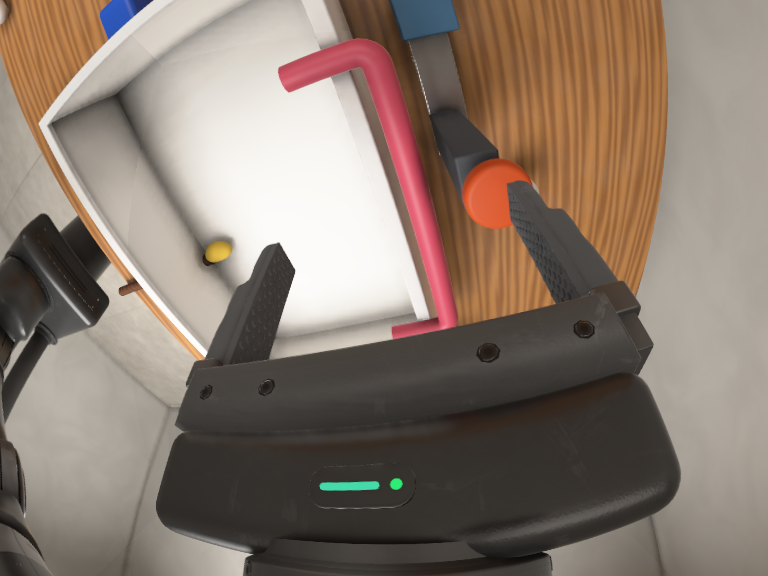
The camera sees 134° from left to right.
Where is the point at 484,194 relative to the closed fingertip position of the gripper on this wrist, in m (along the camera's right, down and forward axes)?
(0.054, -0.026, 0.025)

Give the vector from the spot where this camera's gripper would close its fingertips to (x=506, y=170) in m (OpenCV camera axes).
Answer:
(0.064, -0.038, 0.015)

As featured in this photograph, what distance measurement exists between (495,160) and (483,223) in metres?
0.039

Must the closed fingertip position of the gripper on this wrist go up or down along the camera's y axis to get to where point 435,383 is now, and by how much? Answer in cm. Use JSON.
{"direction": "down", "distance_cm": 4.6}

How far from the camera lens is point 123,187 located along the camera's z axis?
0.284 metres

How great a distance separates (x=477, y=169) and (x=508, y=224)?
0.133 ft

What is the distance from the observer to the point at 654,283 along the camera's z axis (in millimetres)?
1016

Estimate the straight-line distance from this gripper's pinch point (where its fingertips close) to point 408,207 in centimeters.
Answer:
9.4

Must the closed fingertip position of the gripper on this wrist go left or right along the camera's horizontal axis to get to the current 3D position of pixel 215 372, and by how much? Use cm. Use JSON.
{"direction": "left", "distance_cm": 5.1}

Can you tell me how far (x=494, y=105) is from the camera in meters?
0.303

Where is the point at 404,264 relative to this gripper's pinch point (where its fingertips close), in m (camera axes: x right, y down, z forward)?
(0.014, 0.007, 0.135)

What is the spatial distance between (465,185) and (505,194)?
0.024 m

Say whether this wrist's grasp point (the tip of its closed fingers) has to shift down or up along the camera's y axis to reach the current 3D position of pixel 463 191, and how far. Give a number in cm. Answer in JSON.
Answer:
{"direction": "up", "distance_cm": 2.9}

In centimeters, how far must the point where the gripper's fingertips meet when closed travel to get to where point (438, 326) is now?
19.1

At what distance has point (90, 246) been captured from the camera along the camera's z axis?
52.7 cm

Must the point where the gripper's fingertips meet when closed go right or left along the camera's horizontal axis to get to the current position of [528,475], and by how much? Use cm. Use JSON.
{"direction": "right", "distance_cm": 1.8}

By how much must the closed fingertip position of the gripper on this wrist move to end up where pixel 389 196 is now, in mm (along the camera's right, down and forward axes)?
(0, -42, 92)

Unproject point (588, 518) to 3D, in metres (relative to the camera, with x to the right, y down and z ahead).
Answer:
(0.030, 0.034, 0.033)

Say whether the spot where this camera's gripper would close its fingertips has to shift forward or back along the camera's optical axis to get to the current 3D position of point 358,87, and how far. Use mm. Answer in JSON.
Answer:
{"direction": "forward", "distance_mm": 60}

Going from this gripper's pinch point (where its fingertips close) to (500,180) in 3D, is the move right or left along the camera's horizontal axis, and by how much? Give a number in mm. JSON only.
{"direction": "right", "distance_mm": 62}
